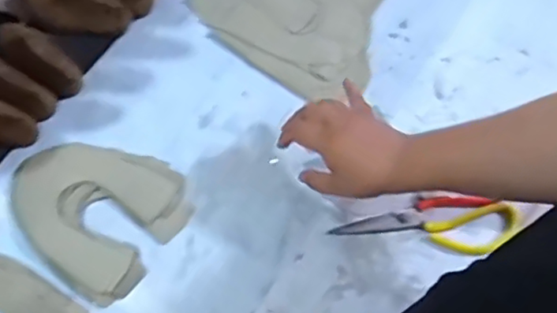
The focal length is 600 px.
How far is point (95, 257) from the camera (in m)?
0.672
